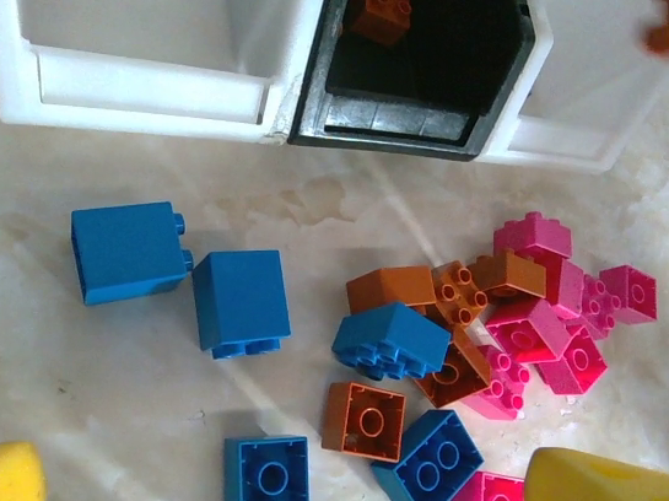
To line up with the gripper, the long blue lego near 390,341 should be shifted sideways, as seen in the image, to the left.
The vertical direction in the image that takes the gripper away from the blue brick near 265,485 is up.
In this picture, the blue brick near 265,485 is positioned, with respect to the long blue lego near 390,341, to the left.
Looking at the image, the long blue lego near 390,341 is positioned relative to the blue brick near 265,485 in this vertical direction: up.
